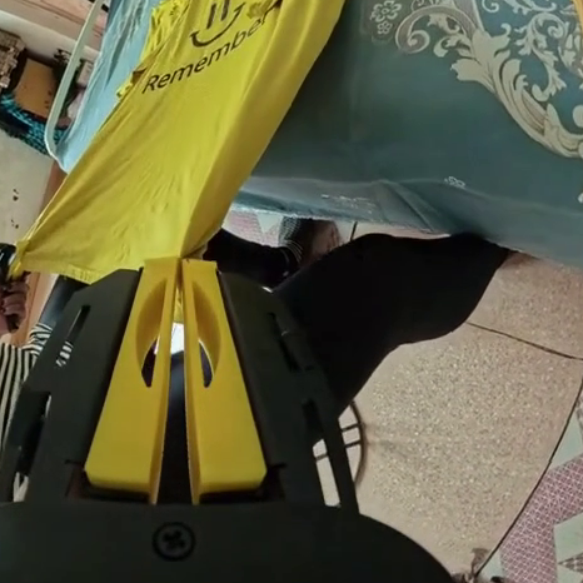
1. If I drew a straight line from the point at (31,29) to the point at (482,209), how long would it be?
Options: 6370 mm | 1417 mm | 3004 mm
3004 mm
2. Which object lies further away from the lens, the point at (13,19) or the point at (419,36)?
Options: the point at (13,19) | the point at (419,36)
the point at (13,19)
3. What's the camera depth reading for the point at (482,209)?
Options: 58 mm | 114 mm | 439 mm | 224 mm
439 mm
4. Need the camera-distance difference: the point at (438,501) minus the point at (405,8).
Options: 1043 mm | 450 mm | 685 mm
450 mm
5. Give me the depth of the point at (395,427).
Options: 3183 mm | 931 mm | 1722 mm
931 mm
